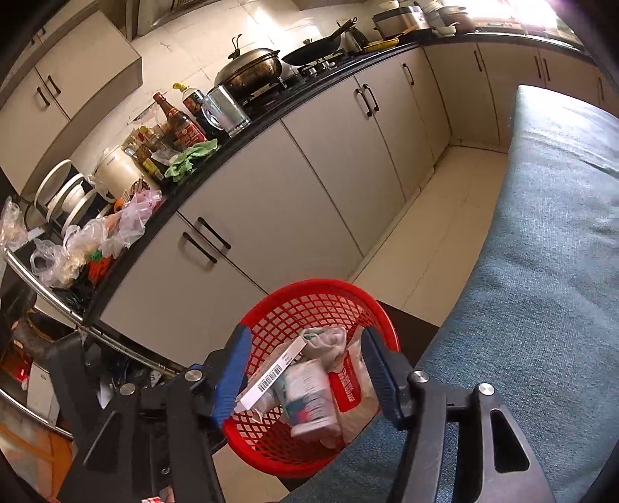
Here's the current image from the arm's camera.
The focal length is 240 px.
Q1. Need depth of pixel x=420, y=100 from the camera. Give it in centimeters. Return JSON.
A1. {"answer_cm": 91.1}

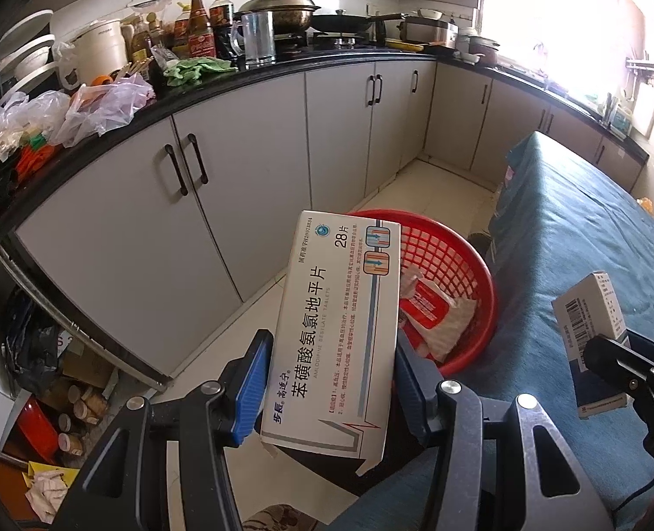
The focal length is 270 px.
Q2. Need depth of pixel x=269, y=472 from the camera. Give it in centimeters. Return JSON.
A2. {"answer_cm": 60.3}

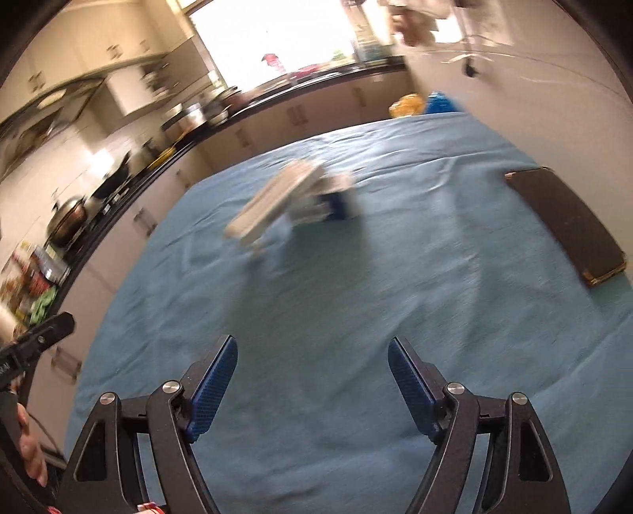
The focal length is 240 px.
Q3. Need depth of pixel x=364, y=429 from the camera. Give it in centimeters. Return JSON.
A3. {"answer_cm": 11.3}

